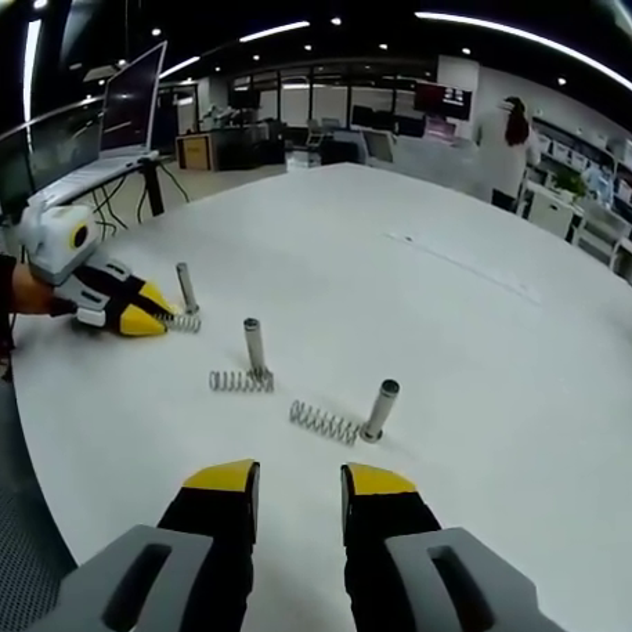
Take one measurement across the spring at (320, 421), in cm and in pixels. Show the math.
Real span ≈ 5.2 cm
Edge pixels: (291, 410), (355, 435)
Apparent span = √((355 − 291)² + (435 − 410)²) = 69 px
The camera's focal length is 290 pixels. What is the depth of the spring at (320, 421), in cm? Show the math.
Depth = focal length × real span ÷ apparent span = 290 × 5.2 ÷ 69 = 21.9 cm
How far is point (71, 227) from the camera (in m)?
0.201
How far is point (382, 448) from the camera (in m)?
0.195
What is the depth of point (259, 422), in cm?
21.2
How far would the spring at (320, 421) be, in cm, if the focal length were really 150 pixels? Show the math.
Depth = focal length × real span ÷ apparent span = 150 × 5.2 ÷ 69 = 11.3 cm
